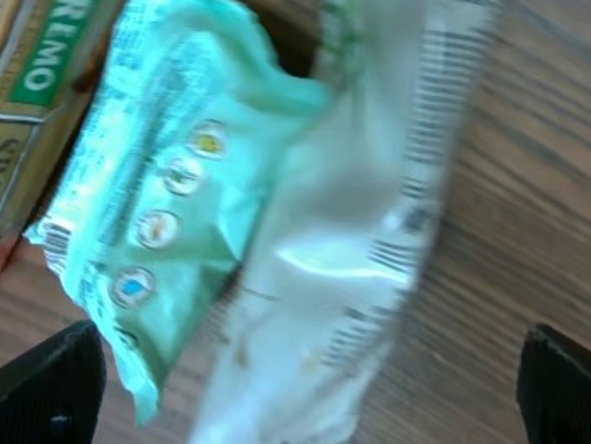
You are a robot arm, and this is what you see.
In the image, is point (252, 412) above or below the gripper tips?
Below
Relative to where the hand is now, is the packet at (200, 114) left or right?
Left
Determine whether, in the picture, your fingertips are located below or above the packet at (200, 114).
Below
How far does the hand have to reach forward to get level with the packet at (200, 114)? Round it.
3 inches
